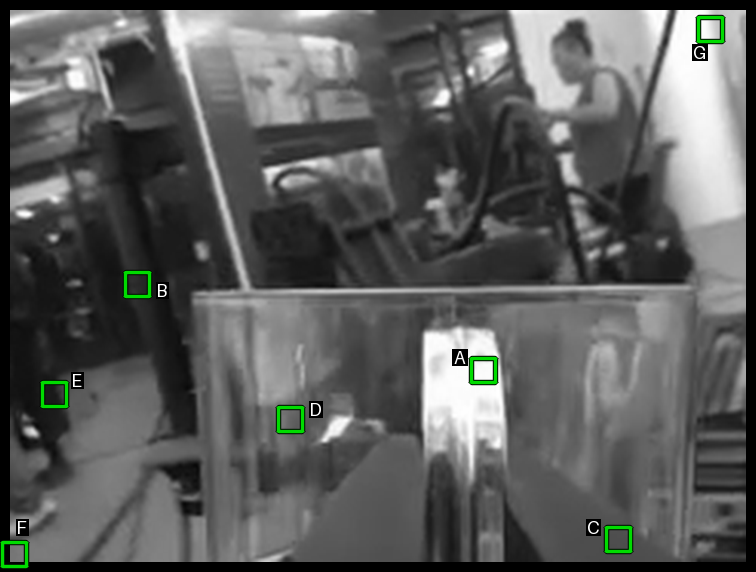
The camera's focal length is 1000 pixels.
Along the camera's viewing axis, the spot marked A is 0.11 meters out.
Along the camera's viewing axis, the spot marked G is 5.17 meters out.
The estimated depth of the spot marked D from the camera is 0.13 meters.
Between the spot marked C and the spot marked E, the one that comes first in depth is the spot marked C.
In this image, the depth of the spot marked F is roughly 4.62 meters.
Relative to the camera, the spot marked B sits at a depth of 1.24 meters.
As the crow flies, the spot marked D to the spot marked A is 0.03 meters.
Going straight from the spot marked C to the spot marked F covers 5.02 meters.
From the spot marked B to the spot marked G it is 4.61 meters.
